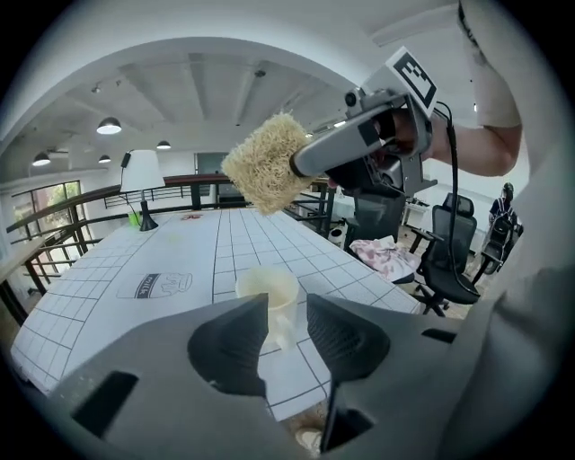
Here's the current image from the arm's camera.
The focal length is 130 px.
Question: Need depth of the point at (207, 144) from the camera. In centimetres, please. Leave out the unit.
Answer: 434.2

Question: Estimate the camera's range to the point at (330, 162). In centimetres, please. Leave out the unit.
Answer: 10.3

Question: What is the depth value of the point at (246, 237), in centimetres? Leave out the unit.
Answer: 50.9

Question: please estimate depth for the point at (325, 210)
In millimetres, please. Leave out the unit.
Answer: 1594

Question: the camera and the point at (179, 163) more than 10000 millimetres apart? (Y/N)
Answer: N

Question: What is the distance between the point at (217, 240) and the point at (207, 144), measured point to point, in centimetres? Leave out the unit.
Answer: 585.7

